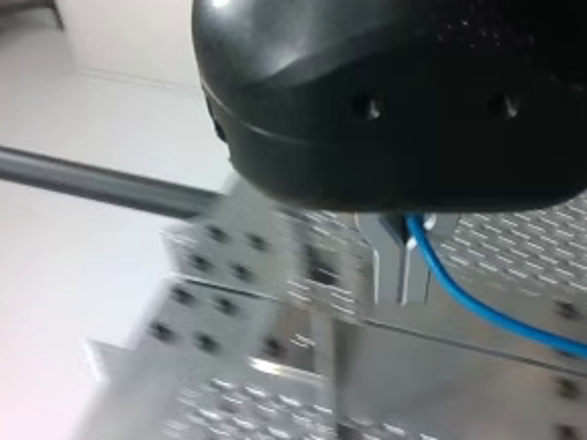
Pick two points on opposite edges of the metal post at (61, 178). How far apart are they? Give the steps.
Physical size ≈ 2.8 cm
Edge pixels: (59, 192), (66, 160)
Apparent size = √((66 - 59)² + (192 - 160)²) = 33 px
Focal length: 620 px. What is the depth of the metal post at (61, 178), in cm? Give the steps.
Distance = focal length × physical size / apparent size = 620 × 2.8 / 33 = 52.6 cm
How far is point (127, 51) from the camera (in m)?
1.779
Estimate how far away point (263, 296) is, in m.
0.405
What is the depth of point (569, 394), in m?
0.359
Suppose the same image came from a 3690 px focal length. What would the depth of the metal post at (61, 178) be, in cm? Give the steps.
Distance = focal length × physical size / apparent size = 3690 × 2.8 / 33 = 313.1 cm
